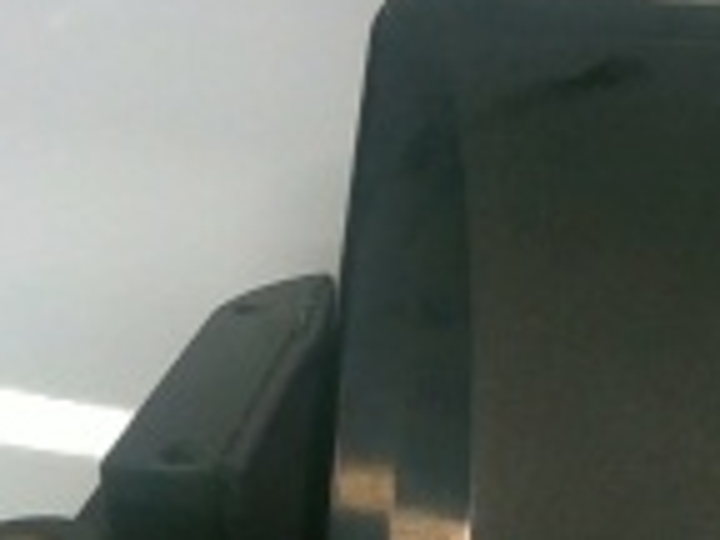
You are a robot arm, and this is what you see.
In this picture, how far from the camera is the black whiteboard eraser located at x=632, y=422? 0.077 metres.
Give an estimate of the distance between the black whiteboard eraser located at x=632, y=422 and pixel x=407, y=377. 0.017 metres.
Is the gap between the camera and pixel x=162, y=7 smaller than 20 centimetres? Yes.
